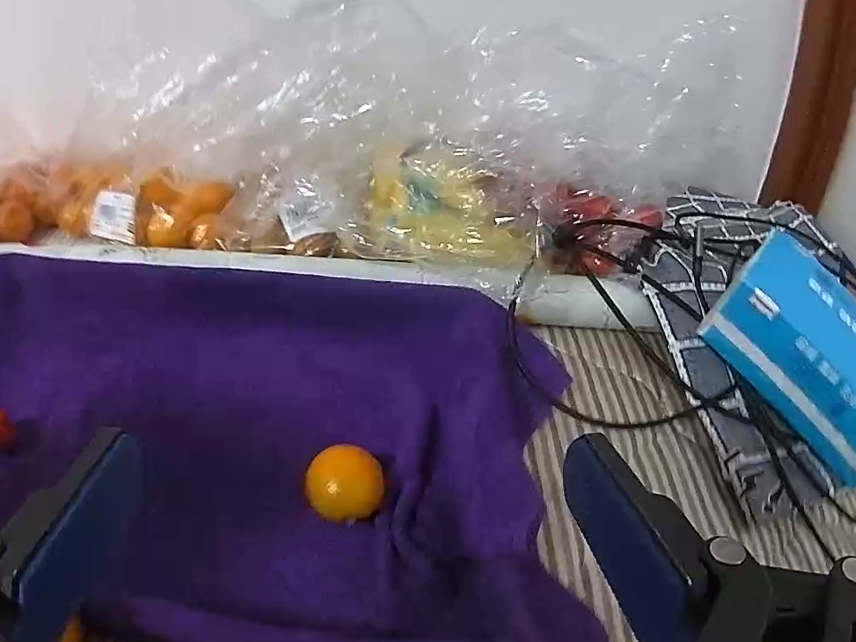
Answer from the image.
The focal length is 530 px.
**Question:** Considering only width, is the small orange fruit near (344, 481) too wide to pass between fingers opened to 1 cm? Answer yes or no.
**Answer:** yes

**Question:** To get to the small orange fruit near (344, 481) in this view, which way must the blue tissue box near (790, 328) slide, left or right?
**Answer:** left

**Question:** Horizontally speaking, does the purple towel near (234, 376) need to move left or right to be in the middle of the image?
**Answer:** right

**Question:** Relative to the photo, should the small orange fruit near (344, 481) be pushed down or up so it arrives at the blue tissue box near (790, 328)?
**Answer:** up

